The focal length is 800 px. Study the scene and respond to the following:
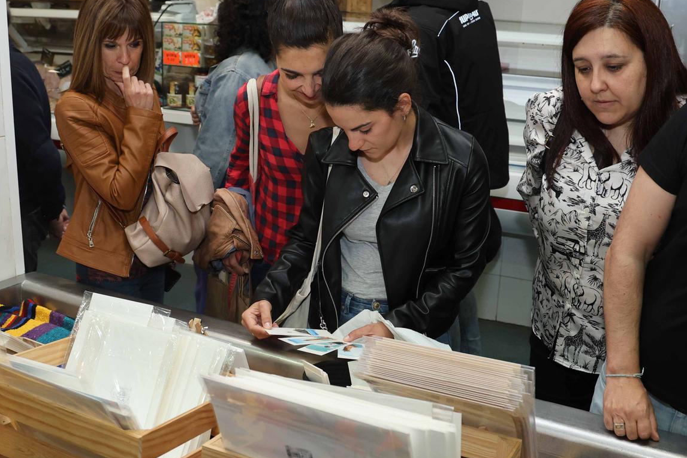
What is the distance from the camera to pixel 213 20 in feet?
14.6

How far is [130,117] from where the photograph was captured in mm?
2502

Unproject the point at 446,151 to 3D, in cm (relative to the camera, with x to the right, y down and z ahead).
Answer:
(27, -20, 213)

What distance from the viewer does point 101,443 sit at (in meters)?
1.31

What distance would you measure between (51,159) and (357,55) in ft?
5.40

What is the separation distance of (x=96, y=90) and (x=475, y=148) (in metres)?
1.25

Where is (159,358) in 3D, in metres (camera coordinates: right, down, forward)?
(-0.35, 0.24, 1.47)

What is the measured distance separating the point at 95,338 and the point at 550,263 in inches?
51.0

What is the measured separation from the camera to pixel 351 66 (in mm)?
2036

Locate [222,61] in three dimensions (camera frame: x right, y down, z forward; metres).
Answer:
(-0.52, -0.72, 3.41)

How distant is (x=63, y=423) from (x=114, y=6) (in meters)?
1.62

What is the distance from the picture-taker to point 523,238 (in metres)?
4.11

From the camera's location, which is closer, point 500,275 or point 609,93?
point 609,93

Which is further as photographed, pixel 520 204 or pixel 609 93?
pixel 520 204

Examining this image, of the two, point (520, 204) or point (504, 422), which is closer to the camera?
point (504, 422)

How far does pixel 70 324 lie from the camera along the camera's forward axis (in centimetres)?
208

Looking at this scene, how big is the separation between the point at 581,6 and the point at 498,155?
1.48 m

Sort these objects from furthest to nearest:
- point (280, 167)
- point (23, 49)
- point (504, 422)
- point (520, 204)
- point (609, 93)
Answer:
point (23, 49) → point (520, 204) → point (280, 167) → point (609, 93) → point (504, 422)

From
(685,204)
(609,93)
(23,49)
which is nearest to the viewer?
(685,204)

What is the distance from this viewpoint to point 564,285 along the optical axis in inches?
87.1

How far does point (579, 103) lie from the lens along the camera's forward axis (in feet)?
7.08

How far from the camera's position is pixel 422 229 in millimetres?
2098

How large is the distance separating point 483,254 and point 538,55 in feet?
14.0
